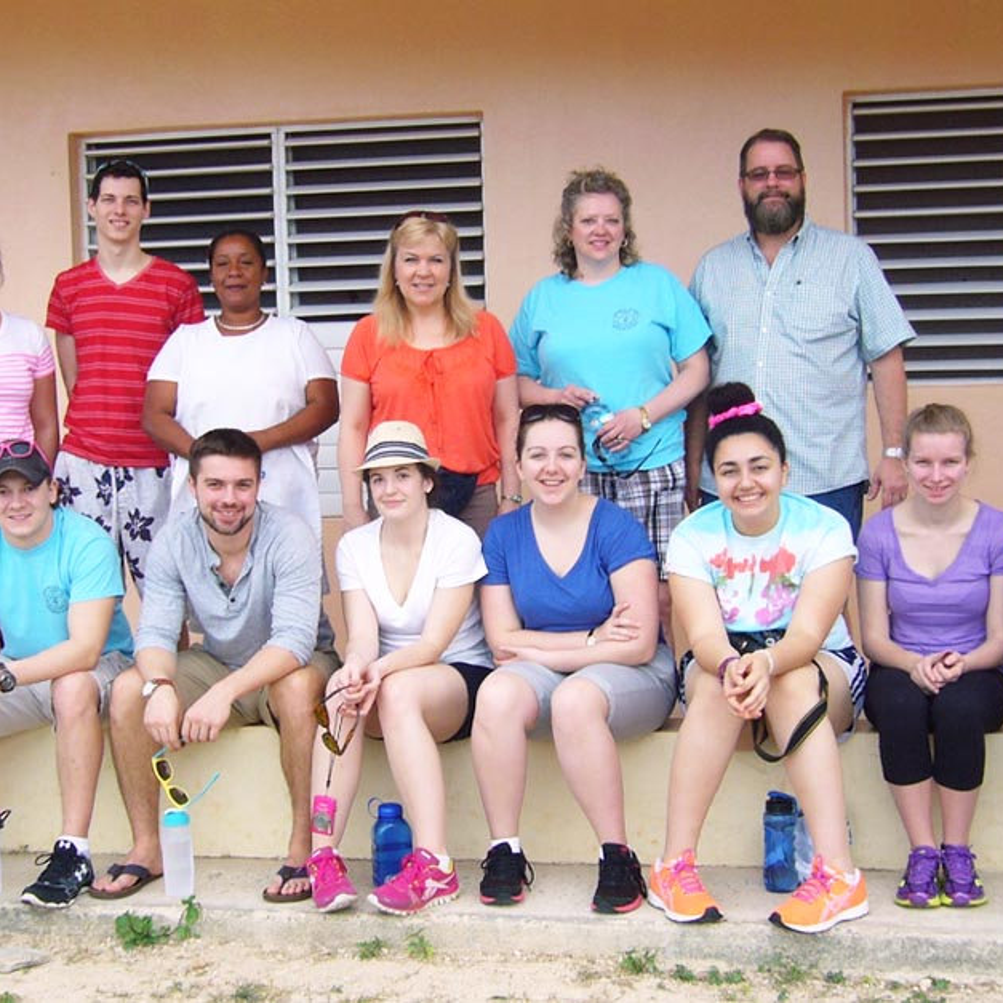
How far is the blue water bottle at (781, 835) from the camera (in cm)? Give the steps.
Endpoints: (781, 791), (781, 894)
Physical size ≈ 25.8 cm
Apparent size = 894 - 791 = 103 px
Focal length ≈ 1480 px
Depth = focal length * physical size / apparent size = 1480 * 25.8 / 103 = 370.7 cm
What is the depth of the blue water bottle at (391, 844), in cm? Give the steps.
Endpoints: (385, 801), (385, 883)
Physical size ≈ 21.1 cm
Apparent size = 883 - 801 = 82 px
Depth = focal length * physical size / apparent size = 1480 * 21.1 / 82 = 380.8 cm
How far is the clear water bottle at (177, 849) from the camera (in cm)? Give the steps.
Endpoints: (175, 807), (180, 902)
Physical size ≈ 24.2 cm
Apparent size = sqrt((180 - 175)^2 + (902 - 807)^2) = 95 px
Depth = focal length * physical size / apparent size = 1480 * 24.2 / 95 = 377.0 cm
